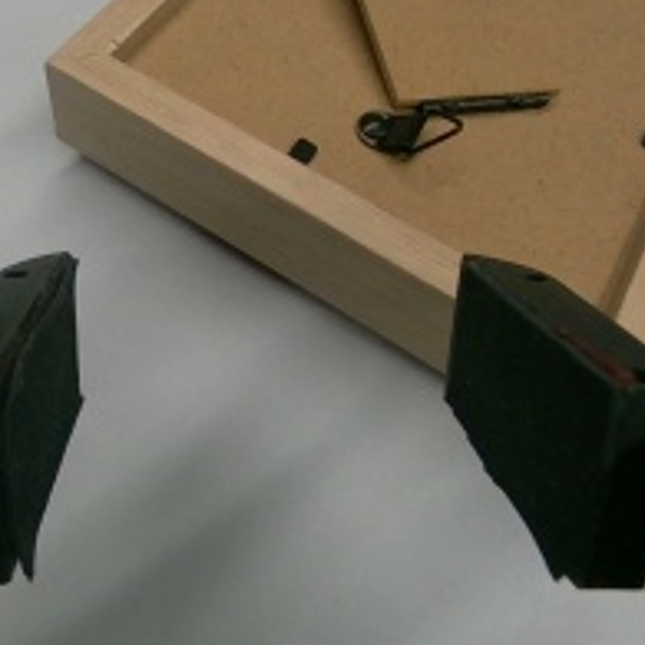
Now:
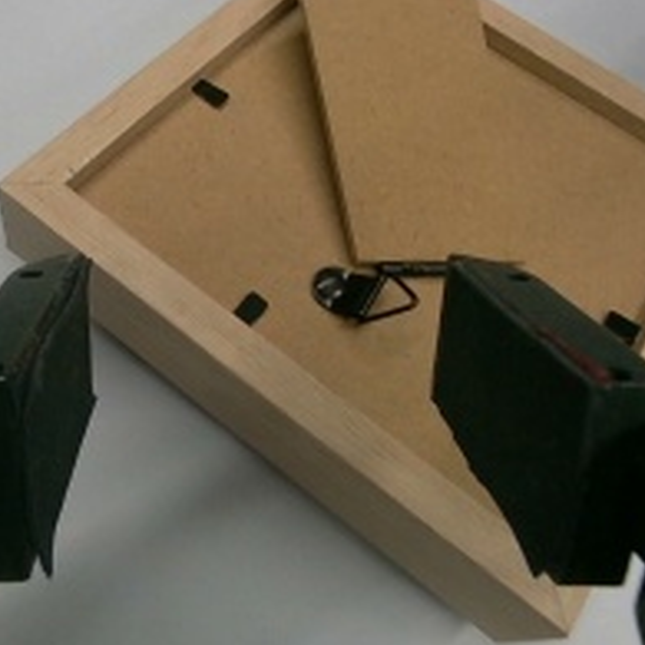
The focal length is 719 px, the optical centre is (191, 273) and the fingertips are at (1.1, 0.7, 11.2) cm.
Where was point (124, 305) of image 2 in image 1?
[179, 163]
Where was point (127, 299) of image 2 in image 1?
[181, 150]
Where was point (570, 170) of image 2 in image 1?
[594, 8]
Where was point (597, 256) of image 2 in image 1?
[628, 83]
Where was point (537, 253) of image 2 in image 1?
[570, 84]
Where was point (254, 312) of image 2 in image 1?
[306, 154]
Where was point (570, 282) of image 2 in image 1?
[605, 109]
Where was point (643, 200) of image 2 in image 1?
out of view
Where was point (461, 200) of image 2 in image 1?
[492, 38]
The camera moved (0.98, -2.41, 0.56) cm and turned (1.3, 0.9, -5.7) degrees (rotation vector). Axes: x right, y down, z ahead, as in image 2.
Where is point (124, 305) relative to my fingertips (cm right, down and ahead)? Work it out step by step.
In image 1: (179, 163)
Lens distortion: small
Without the rotation = (179, 163) rotated by (-1.3, -0.9, 5.7) degrees = (178, 178)
Parallax in y = 178 − 305 = -127 px
Pixels from centre = 178 − 273 = -95 px
Depth = (focal length × move down − pixels from centre × move ahead) ÷ parallax = (719 × (-2.41) − (-95) × 0.56) ÷ (-127) = (-1732.79 − (-53.2)) ÷ (-127) = -1679.59 ÷ (-127) = 13.2 cm
Right of the camera = (x − centre x) × depth ÷ focal length = (124 − 191) × 13.2 ÷ 719 = -1.2 cm
Down from the camera = (y − centre y) × depth ÷ focal length = (305 − 273) × 13.2 ÷ 719 = 0.6 cm
Offset = (right, down, depth) − fingertips = (-1.2, 0.6, 13.2) − (1.1, 0.7, 11.2) = (-2.3, -0.1, 2.0) cm
Would the fingertips close on that exact spot? no
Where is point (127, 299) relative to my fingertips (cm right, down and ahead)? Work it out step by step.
In image 1: (181, 150)
Lens distortion: small
Without the rotation = (181, 150) rotated by (-1.3, -0.9, 5.7) degrees = (181, 166)
Parallax in y = 166 − 299 = -133 px
Pixels from centre = 166 − 273 = -107 px
Depth = (focal length × move down − pixels from centre × move ahead) ÷ parallax = (719 × (-2.41) − (-107) × 0.56) ÷ (-133) = (-1732.79 − (-59.92)) ÷ (-133) = -1672.87 ÷ (-133) = 12.6 cm
Right of the camera = (x − centre x) × depth ÷ focal length = (127 − 191) × 12.6 ÷ 719 = -1.1 cm
Down from the camera = (y − centre y) × depth ÷ focal length = (299 − 273) × 12.6 ÷ 719 = 0.5 cm
Offset = (right, down, depth) − fingertips = (-1.1, 0.5, 12.6) − (1.1, 0.7, 11.2) = (-2.2, -0.2, 1.4) cm
Would the fingertips close on that exact spot? maybe
